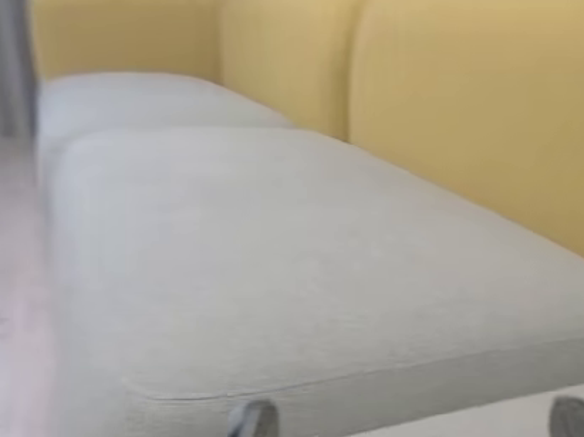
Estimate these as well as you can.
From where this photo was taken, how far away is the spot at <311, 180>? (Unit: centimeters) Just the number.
98.8
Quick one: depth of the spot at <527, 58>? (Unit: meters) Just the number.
0.962
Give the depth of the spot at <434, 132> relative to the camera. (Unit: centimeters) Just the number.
121.6
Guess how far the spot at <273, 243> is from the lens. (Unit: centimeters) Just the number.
71.4
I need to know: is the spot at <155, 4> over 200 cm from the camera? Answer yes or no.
yes
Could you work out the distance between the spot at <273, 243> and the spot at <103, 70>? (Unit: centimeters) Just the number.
209.7
